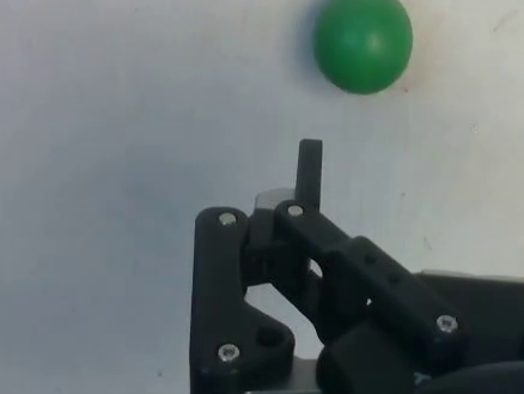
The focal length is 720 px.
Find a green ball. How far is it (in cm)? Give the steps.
Pixel: (361, 36)
Edge pixels: (326, 76), (399, 2)
Size in pixels = sqrt((399 - 326)^2 + (76 - 2)^2) = 104 px
Physical size: about 4.2 cm
Depth = focal length * physical size / size in pixels = 720 * 4.2 / 104 = 29.1 cm
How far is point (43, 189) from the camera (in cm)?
38.5
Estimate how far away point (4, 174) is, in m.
0.379
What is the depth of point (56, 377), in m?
0.476
